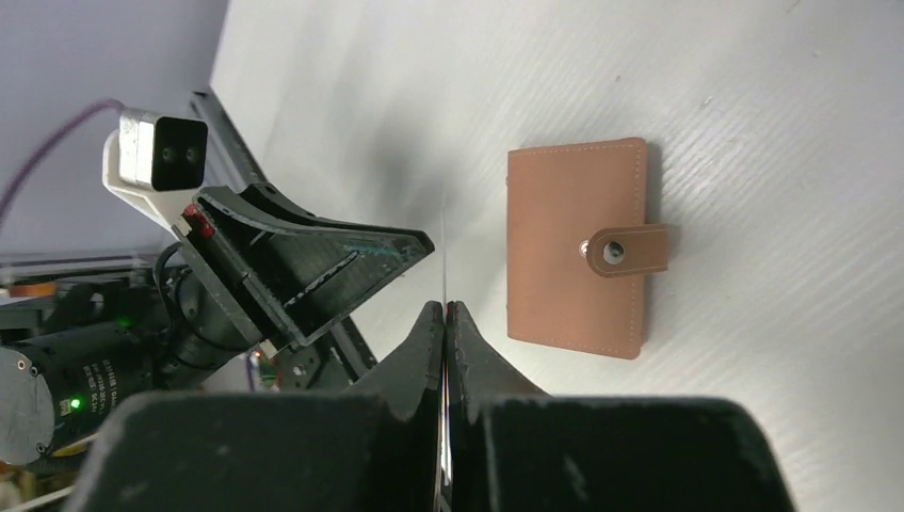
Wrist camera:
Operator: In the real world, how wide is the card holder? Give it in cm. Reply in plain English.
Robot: The true width of the card holder is 8.3 cm.
